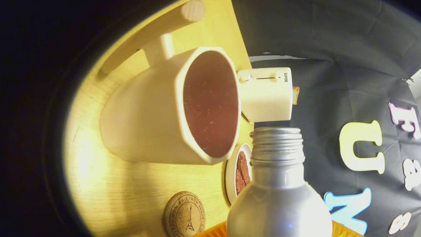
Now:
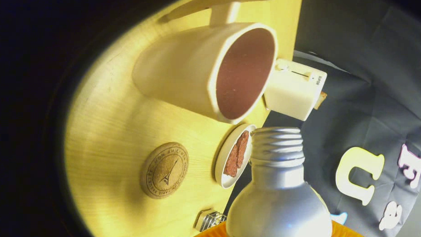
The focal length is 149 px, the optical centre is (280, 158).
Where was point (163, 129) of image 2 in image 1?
[164, 184]
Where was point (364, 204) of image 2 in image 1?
[381, 172]
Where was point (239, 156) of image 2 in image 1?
[245, 178]
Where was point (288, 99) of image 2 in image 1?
[265, 105]
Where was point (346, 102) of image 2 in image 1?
[318, 85]
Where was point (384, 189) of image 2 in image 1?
[393, 150]
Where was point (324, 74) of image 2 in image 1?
[288, 69]
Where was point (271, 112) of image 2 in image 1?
[256, 124]
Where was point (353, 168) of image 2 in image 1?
[355, 143]
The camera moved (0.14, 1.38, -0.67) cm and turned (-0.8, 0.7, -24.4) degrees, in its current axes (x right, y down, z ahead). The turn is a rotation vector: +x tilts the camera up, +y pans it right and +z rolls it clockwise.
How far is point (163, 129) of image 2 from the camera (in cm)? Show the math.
Match in image 1: (164, 184)
Lens distortion: too large to triangulate
Depth by eye ≈ 13.8 cm
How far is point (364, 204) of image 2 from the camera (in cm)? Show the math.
Match in image 1: (381, 172)
Lens distortion: too large to triangulate
Depth by eye ≈ 71.1 cm
